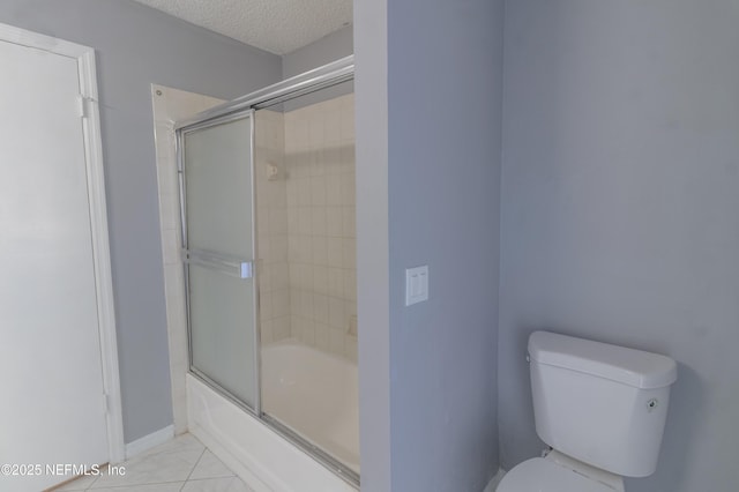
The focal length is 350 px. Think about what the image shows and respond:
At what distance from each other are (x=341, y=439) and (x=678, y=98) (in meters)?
2.05

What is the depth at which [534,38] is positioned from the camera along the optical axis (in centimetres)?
139

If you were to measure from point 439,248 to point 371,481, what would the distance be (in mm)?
747

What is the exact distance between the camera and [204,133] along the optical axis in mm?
1853

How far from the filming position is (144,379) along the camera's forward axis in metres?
1.93

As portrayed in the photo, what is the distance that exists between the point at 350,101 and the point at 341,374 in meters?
1.69

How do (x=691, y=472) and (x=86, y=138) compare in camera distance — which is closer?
(x=691, y=472)

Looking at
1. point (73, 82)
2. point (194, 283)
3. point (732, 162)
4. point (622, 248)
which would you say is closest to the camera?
point (732, 162)

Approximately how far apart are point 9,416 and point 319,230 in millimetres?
1716

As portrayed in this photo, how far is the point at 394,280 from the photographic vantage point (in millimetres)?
971

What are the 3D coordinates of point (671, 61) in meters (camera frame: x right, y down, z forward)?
(0.96, -0.59, 1.12)

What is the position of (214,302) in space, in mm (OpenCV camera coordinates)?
(-854, 308, 1929)

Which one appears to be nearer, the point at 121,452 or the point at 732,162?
the point at 732,162

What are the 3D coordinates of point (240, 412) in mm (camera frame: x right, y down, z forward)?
(-630, 816, 1716)

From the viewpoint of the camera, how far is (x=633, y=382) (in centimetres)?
106

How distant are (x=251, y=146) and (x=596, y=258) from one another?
1.49m

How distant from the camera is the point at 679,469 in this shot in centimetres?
119

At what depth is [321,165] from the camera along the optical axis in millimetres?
2258

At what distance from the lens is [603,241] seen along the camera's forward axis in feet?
4.21

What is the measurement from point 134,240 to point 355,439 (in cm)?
158

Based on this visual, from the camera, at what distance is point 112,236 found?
5.82ft

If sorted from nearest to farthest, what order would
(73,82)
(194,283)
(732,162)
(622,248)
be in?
(732,162) < (622,248) < (73,82) < (194,283)

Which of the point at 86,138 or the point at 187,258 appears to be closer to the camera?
the point at 86,138
